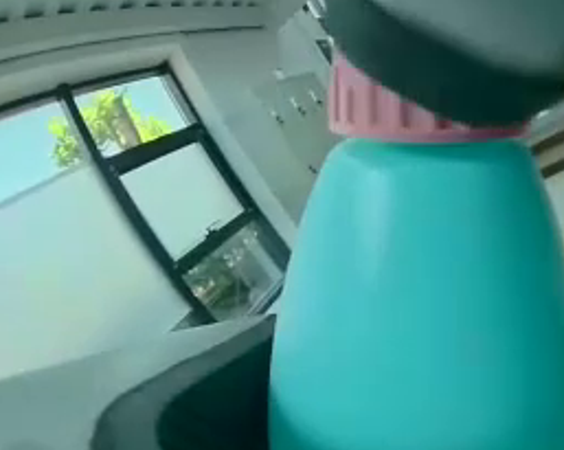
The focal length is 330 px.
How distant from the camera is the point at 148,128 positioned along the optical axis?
9.217 ft

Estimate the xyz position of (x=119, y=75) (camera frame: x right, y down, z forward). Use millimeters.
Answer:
(-1413, -1136, 2711)

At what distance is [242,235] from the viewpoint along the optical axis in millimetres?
3044

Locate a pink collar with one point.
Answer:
[413, 108]

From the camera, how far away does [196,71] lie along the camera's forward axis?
2.781 metres

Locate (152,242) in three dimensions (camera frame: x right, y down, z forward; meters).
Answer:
(-0.910, 0.135, 2.517)

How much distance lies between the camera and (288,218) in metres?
2.860

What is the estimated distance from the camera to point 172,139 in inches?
111.65

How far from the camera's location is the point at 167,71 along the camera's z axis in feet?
9.768

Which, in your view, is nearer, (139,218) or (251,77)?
(139,218)

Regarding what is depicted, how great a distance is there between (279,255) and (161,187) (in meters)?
1.138

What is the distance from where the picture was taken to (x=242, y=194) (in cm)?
304.2

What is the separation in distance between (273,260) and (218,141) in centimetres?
114.1

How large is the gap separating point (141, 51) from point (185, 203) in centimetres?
123.5

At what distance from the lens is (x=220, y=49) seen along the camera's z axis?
3.004 metres

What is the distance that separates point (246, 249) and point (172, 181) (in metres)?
0.823
